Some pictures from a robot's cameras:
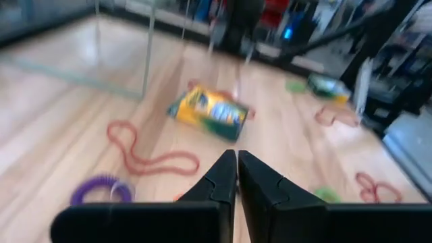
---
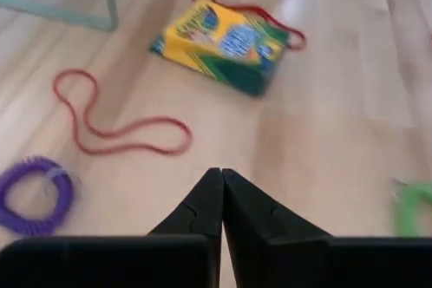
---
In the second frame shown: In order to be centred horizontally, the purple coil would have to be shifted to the right.
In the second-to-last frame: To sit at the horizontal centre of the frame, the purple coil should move right.
